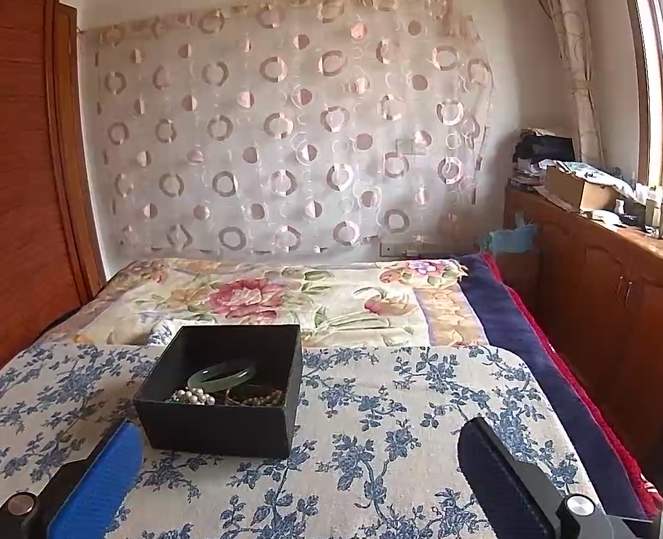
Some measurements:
When point (583,199) and the box at (220,393) are compared by camera distance, the farther is point (583,199).
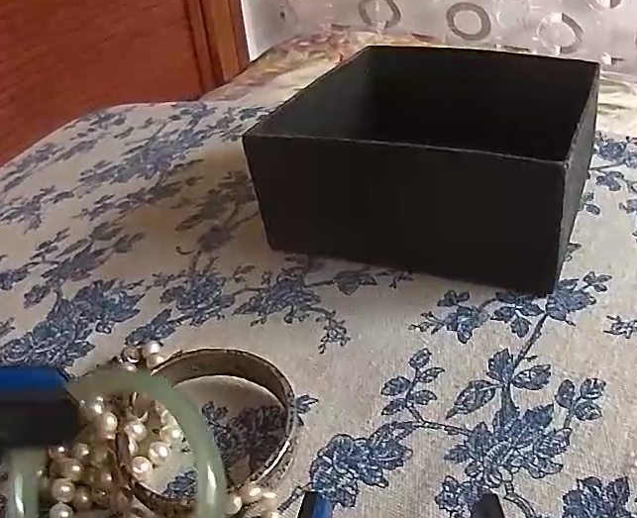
When point (56,4) and the pearls at (98,449) are compared by camera distance, the farther is point (56,4).
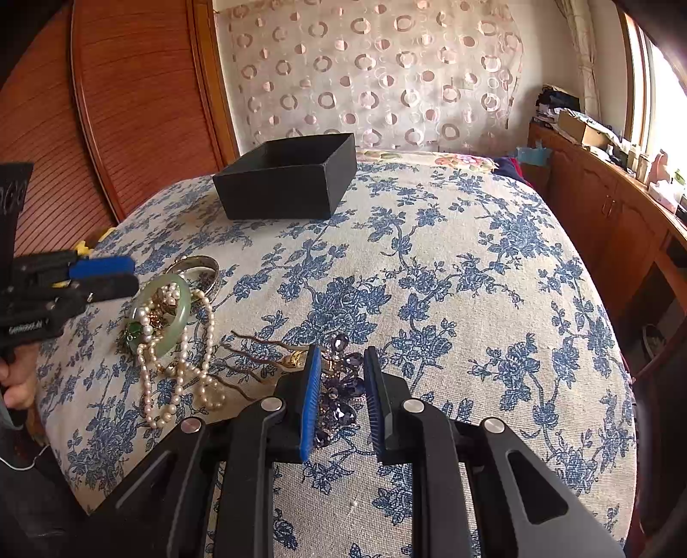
When the purple jewelled hair comb at (339,386) and the blue floral cloth at (472,279) are compared by camera distance, the farther is the blue floral cloth.
